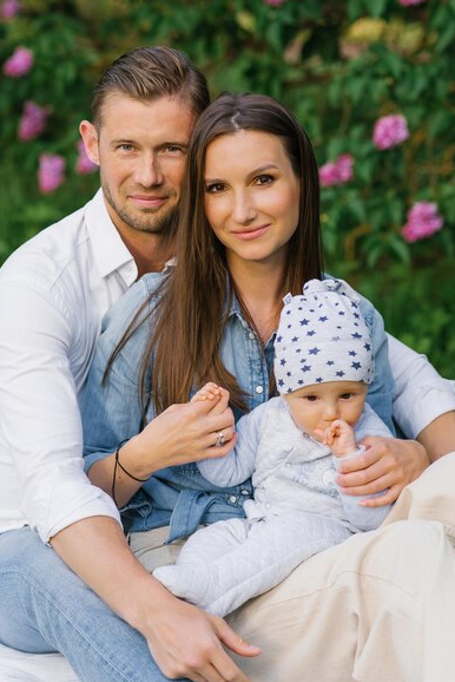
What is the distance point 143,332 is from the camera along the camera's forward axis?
3.17 metres

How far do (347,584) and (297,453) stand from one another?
0.42 meters

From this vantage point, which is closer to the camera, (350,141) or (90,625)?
(90,625)

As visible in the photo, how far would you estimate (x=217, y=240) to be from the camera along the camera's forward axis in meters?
3.24

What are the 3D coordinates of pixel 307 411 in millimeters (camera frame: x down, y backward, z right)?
(160, -2899, 181)

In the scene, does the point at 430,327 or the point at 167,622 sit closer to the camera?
the point at 167,622

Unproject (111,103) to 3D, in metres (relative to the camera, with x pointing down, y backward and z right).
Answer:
(-0.64, -3.40, -0.31)

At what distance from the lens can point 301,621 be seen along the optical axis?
2.70m

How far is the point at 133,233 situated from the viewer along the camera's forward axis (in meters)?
3.45

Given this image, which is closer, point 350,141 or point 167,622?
point 167,622

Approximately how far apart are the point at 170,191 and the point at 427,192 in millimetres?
1888

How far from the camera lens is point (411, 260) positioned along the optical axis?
6.03 meters

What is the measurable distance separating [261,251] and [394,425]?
0.73 m

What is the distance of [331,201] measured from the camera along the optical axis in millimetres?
4997

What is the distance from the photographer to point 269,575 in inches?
108

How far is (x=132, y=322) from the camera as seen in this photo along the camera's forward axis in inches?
124

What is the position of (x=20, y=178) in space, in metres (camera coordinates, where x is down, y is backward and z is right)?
(-0.85, -6.65, -1.08)

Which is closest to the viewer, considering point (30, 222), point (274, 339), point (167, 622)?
point (167, 622)

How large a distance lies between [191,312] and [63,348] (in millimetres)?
331

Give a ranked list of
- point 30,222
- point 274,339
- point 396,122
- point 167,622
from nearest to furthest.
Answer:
point 167,622, point 274,339, point 396,122, point 30,222

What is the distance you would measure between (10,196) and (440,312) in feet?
7.83

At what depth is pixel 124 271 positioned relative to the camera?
336cm

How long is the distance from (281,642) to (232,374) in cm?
75
